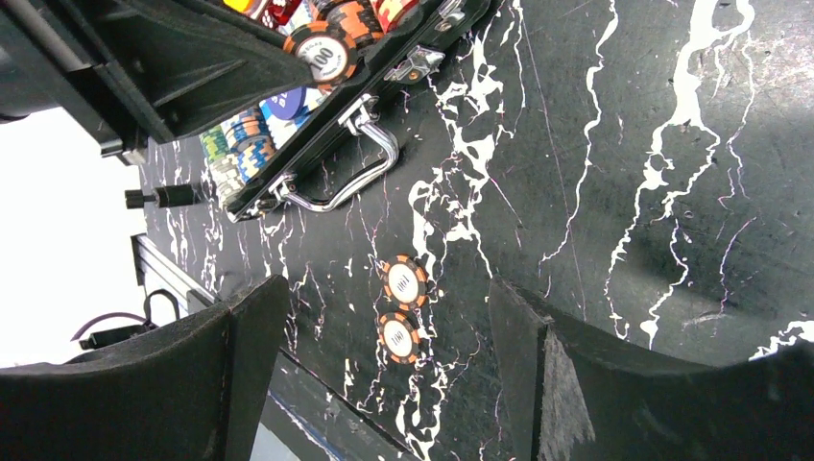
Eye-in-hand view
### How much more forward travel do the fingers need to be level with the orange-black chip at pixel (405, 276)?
It's 0.082 meters.

